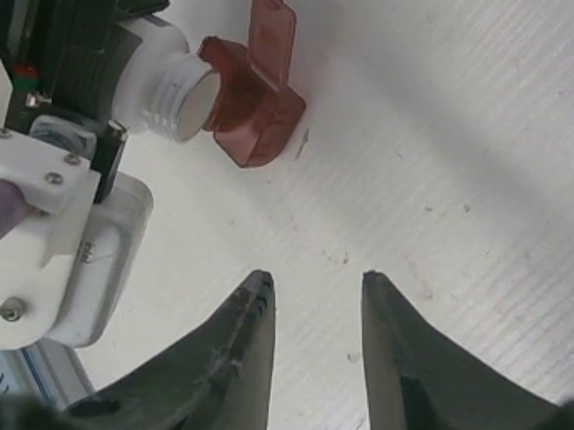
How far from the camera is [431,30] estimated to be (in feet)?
0.83

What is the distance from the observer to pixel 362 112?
0.28m

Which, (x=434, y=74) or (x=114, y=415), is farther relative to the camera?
(x=434, y=74)

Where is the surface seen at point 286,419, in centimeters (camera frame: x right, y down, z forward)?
(0.0, 9.9, 31.7)

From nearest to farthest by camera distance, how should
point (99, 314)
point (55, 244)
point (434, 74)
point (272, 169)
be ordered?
point (55, 244), point (99, 314), point (434, 74), point (272, 169)

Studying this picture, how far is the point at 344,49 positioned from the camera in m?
0.28

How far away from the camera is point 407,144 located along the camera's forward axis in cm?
26.3

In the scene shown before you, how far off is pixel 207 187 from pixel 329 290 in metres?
0.09

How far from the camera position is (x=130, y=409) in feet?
0.24

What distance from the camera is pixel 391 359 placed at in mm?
93

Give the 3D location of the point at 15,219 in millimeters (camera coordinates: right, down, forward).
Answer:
(-48, 1, 119)

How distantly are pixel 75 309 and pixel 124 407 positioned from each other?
0.304 feet

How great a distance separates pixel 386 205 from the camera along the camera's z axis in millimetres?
272

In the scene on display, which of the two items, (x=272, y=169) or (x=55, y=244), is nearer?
(x=55, y=244)

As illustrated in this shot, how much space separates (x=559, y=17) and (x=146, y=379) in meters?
0.20

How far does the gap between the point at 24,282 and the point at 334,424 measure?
0.607ft

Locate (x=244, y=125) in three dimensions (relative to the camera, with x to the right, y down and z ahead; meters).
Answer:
(-0.019, -0.040, 0.293)

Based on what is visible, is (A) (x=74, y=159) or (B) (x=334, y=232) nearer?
(A) (x=74, y=159)

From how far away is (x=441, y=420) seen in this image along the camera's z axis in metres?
0.07

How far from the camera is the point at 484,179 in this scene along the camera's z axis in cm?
24.1

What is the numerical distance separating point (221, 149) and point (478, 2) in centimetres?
15.0

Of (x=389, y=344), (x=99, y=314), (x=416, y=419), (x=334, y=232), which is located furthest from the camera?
(x=334, y=232)

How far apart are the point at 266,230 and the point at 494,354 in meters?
0.12
